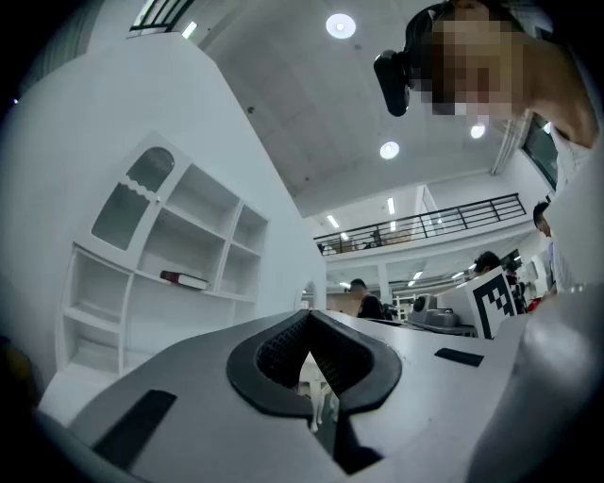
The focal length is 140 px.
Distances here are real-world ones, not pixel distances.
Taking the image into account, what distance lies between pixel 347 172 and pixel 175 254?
199.87 inches

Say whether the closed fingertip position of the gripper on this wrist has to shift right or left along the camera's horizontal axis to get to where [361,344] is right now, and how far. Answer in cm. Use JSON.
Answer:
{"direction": "right", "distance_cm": 1.9}

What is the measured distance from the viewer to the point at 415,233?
322.2 cm

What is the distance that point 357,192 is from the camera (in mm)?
4199

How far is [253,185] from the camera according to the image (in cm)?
136.4

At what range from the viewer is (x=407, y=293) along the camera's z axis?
413.8 cm

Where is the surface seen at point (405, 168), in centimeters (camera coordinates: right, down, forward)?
(305.8, -222.0, 359.3)

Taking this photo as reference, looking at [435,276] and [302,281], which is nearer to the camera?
[302,281]

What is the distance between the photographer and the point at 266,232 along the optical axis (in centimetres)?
109.1

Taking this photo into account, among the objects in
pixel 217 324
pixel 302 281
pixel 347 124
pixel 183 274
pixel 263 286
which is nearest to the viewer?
pixel 183 274

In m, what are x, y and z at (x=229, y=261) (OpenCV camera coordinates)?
(-0.579, 0.163, 1.012)

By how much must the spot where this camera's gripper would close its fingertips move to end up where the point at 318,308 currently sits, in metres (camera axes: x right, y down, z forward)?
(0.188, 0.970, 1.929)

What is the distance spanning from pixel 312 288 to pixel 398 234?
3079 mm

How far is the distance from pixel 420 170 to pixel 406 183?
685 mm

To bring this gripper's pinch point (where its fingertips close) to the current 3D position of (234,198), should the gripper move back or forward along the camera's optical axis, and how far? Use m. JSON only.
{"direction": "forward", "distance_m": 0.793}

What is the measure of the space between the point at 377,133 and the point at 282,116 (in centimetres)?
254.1

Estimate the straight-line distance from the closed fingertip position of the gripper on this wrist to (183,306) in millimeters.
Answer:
997

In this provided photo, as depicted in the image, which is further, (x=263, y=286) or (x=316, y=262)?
(x=316, y=262)

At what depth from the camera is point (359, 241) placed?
14.282 feet

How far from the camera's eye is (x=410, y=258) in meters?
3.051

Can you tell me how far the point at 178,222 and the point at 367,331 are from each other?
0.903 m

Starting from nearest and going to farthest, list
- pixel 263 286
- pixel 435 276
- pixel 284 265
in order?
pixel 263 286, pixel 284 265, pixel 435 276

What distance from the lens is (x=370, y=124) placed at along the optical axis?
291.2 cm

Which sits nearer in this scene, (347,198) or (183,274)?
(183,274)

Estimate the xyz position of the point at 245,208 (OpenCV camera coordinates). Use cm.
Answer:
(-43.2, -22.9, 97.6)

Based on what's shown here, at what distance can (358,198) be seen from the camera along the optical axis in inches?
162.45

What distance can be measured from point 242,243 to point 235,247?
0.848 feet
